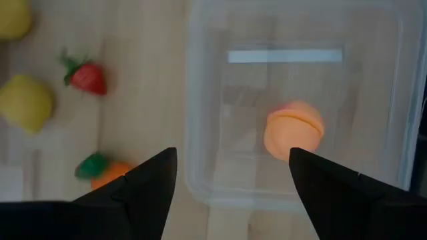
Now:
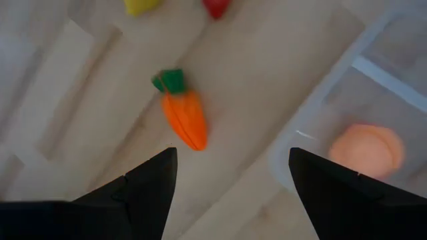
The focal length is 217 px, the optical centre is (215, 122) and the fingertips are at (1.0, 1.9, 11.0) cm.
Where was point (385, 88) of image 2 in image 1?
[270, 64]
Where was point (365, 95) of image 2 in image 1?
[260, 80]
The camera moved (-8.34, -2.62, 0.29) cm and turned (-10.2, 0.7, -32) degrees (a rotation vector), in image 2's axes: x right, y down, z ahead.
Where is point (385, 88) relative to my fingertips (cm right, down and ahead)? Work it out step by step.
Match in image 1: (270, 64)
Lens distortion: small
Corrected for the turn = (270, 64) rotated by (10.2, -0.7, 32) degrees = (304, 63)
Parallax in x = 304 − 385 = -81 px
Pixels from centre = 304 − 215 = 89 px
Depth = (focal length × move right − pixels from centre × move ahead) ÷ parallax = (217 × (-8.34) − 89 × 0.29) ÷ (-81) = (-1809.78 − 25.81) ÷ (-81) = -1835.59 ÷ (-81) = 22.7 cm
Right of the camera ≈ 18.1 cm
Down from the camera ≈ -3.6 cm
From the fingertips = (right, down, depth) − fingertips = (18.1, -3.6, 22.7) − (1.0, 1.9, 11.0) = (17.1, -5.5, 11.7) cm
Is that point where the fingertips would close? no
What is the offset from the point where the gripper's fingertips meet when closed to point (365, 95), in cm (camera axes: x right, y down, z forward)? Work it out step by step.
Match in image 1: (260, 80)
Lens distortion: small
Corrected for the turn = (260, 80) rotated by (10.2, -0.7, 32) degrees = (286, 72)
Parallax in x = 286 − 365 = -79 px
Pixels from centre = 286 − 215 = 71 px
Depth = (focal length × move right − pixels from centre × move ahead) ÷ parallax = (217 × (-8.34) − 71 × 0.29) ÷ (-79) = (-1809.78 − 20.59) ÷ (-79) = -1830.37 ÷ (-79) = 23.2 cm
Right of the camera ≈ 16.4 cm
Down from the camera ≈ -2.9 cm
From the fingertips = (right, down, depth) − fingertips = (16.4, -2.9, 23.2) − (1.0, 1.9, 11.0) = (15.4, -4.8, 12.2) cm
Is that point where the fingertips would close? no
